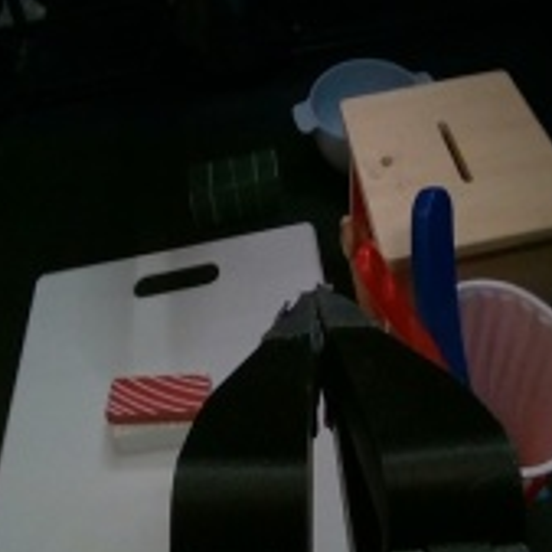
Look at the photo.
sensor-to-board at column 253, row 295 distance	48.3 centimeters.
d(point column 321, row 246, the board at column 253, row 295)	8.0 centimeters.
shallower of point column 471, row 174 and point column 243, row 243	Point column 471, row 174.
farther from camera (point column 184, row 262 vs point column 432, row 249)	Point column 184, row 262.
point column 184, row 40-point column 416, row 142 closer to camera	Point column 416, row 142.
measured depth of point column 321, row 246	50.9 centimeters.
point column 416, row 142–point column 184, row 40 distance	40.7 centimeters.
